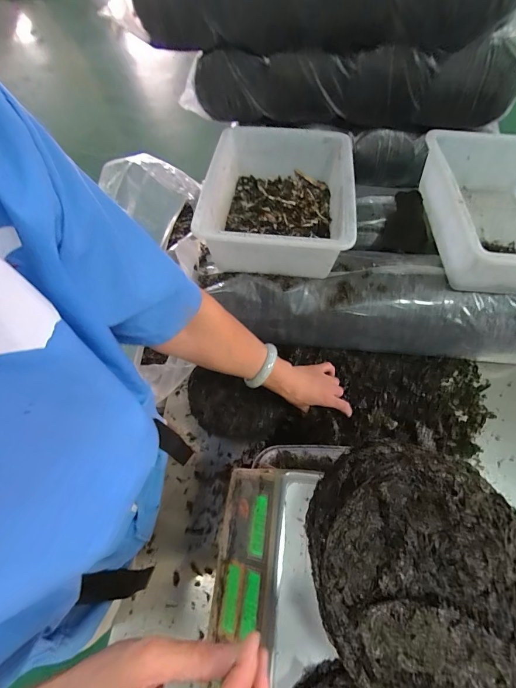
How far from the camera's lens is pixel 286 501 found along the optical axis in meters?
0.361

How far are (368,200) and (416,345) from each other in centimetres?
28.6

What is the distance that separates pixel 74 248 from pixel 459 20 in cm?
42.3

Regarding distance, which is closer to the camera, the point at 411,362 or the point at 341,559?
the point at 341,559

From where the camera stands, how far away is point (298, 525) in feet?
1.148

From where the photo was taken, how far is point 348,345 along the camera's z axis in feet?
2.100

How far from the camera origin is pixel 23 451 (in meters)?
0.195

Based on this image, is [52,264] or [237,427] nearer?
[52,264]

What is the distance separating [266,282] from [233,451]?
31.9 centimetres

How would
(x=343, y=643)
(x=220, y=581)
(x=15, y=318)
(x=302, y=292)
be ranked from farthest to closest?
(x=302, y=292) → (x=220, y=581) → (x=343, y=643) → (x=15, y=318)

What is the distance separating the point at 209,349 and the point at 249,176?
17.60 inches

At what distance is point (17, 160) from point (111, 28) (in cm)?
196.7

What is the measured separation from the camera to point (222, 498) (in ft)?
1.911

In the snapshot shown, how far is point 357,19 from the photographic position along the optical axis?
365mm

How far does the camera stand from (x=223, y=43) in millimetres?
569

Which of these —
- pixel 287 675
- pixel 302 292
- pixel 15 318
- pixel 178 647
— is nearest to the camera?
pixel 15 318

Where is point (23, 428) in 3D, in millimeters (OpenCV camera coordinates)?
(-141, 51, 196)

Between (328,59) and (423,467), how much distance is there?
23.03 inches

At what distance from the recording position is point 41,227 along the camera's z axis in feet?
0.639

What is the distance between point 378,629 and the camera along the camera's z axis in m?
0.253

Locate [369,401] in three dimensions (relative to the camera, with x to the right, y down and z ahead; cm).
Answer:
(20.6, 10.5, 60.4)

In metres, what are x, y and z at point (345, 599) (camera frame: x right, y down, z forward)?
(0.072, 0.211, 0.269)
